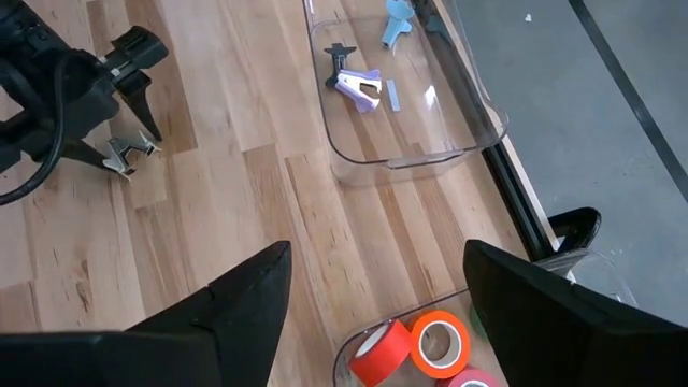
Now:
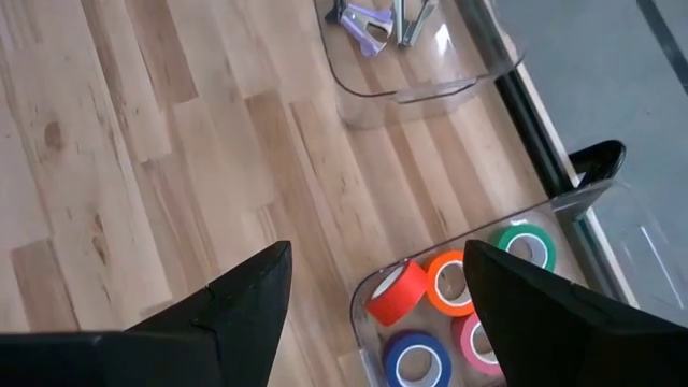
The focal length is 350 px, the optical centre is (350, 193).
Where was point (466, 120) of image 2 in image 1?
[452, 182]
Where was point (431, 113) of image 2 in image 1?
[420, 175]
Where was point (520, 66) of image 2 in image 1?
[505, 137]
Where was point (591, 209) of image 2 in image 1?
[571, 273]
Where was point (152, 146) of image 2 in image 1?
[148, 193]
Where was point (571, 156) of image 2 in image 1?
[550, 220]
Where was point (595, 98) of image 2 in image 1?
[575, 157]
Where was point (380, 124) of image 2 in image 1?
[370, 183]
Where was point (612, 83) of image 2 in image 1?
[590, 144]
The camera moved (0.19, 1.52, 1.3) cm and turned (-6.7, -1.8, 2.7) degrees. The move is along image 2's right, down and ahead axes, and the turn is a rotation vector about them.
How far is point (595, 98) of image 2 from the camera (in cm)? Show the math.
Same point in image 1: (575, 157)
Lens distortion: small
Without the rotation = (575, 157) rotated by (6.7, 1.8, -2.7) degrees = (593, 102)
Shift in y = 102 - 98 = 4 px, too small to triangulate
Estimated depth ≈ 135.3 cm
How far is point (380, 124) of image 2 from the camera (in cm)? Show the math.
Same point in image 1: (370, 183)
Lens distortion: small
Without the rotation = (370, 183) rotated by (6.7, 1.8, -2.7) degrees = (380, 140)
Shift in y = 140 - 124 = 16 px
Pixels from centre = 140 - 193 = -53 px
Depth = (focal length · move down - pixels from centre · move ahead) / shift = (350 · 1.52 - (-53) · 1.3) / 16 = (532 - (-68.9)) / 16 = 600.9 / 16 = 37.6 cm
